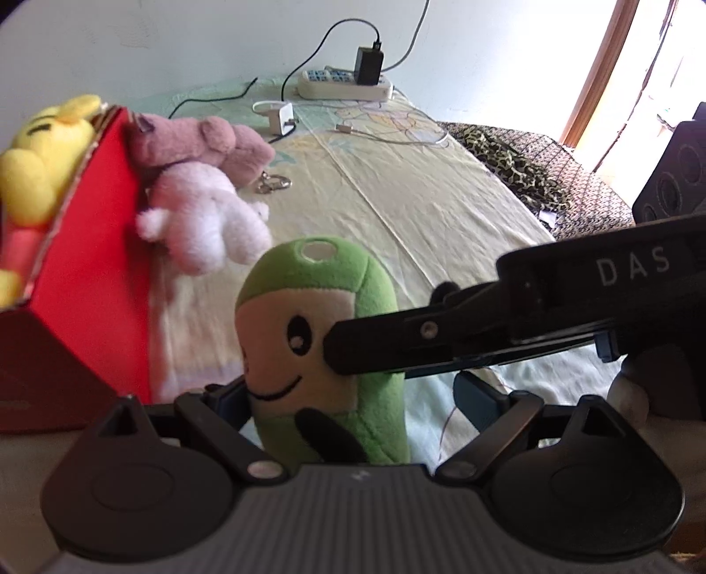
[request] Distance from camera: which is greater, the red box at (102, 212) or the green plush toy at (318, 309)?
(A) the red box
(B) the green plush toy
[reply] A
[request] What depth does the camera see the mauve plush at (208, 146) at?
(A) 23.1 centimetres
(B) 13.8 centimetres
(C) 8.2 centimetres
[reply] A
[request] How much more distant from the viewpoint is the camouflage cloth at (508, 164) than the power strip at (344, 84)?
(A) 16.1 centimetres
(B) 10.3 centimetres
(C) 6.6 centimetres
[reply] A
[request] How far is the white plush at (203, 221) from where the picture was taken?
(A) 5.7 centimetres
(B) 10.4 centimetres
(C) 18.7 centimetres
(D) 33.7 centimetres
[reply] C
[request] is the white charger at (280, 117) closer than 29 centimetres to the camera
(A) No
(B) Yes
[reply] A
[request] By how much does the camera's distance to the spot at pixel (259, 66) exceed its distance to the spot at pixel (137, 294)?
(A) 48.2 centimetres
(B) 14.3 centimetres
(C) 32.1 centimetres
(D) 21.4 centimetres
[reply] C
[request] What's the distance from my viewpoint to the spot at pixel (191, 544)?
(A) 2.0 centimetres
(B) 3.5 centimetres
(C) 6.0 centimetres
(D) 1.2 centimetres
[reply] B
